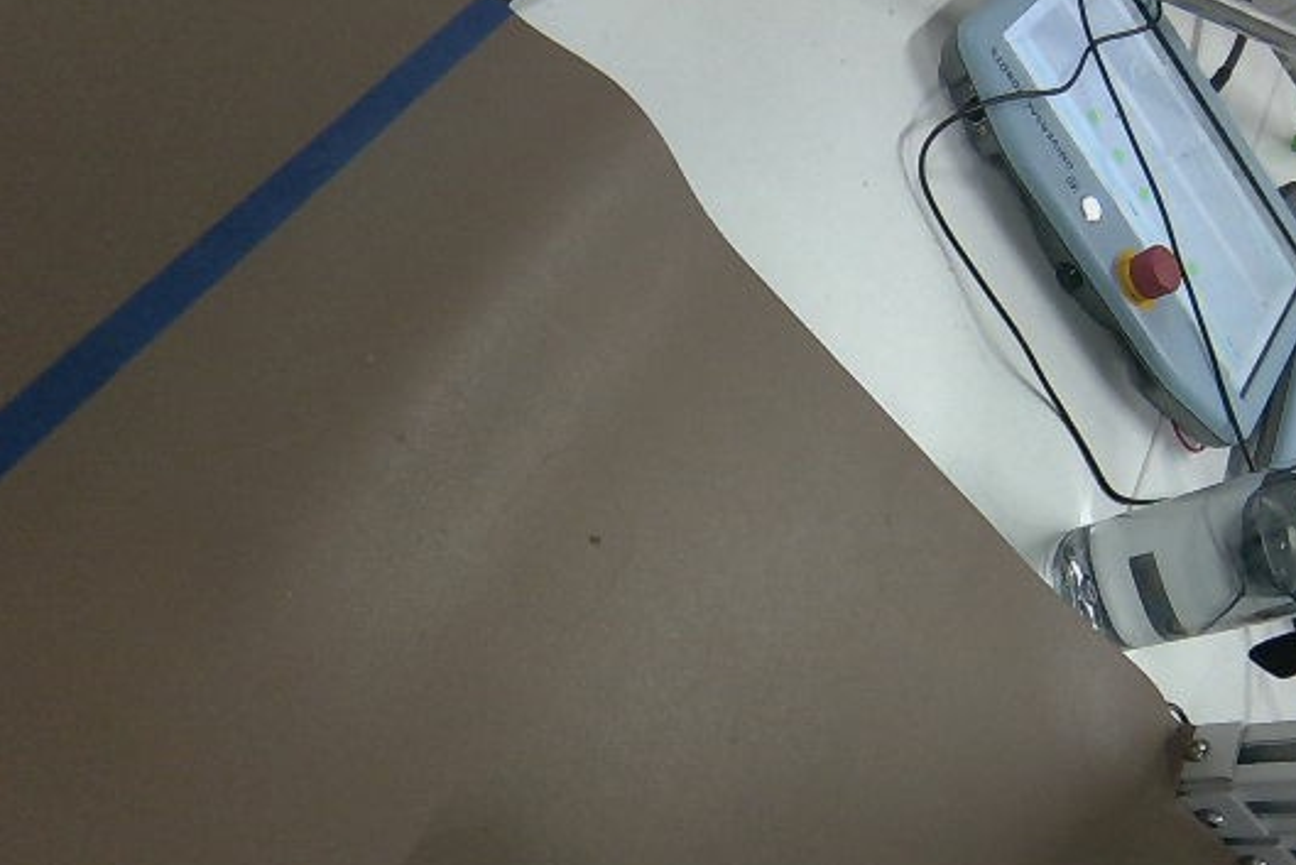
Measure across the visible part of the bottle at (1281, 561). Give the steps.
True span ≈ 6.3 cm
Endpoints: (1263, 474), (1293, 613)
Span in the image = √((1293 - 1263)² + (613 - 474)²) = 142 px
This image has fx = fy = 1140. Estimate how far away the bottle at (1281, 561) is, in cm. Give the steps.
Distance from the camera = focal length × true span / span in the image = 1140 × 6.3 / 142 = 50.6 cm
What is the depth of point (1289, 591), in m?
0.506
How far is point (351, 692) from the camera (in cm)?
26.9
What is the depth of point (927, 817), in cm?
36.6
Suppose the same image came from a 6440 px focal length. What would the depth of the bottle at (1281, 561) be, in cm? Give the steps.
Distance from the camera = focal length × true span / span in the image = 6440 × 6.3 / 142 = 285.7 cm
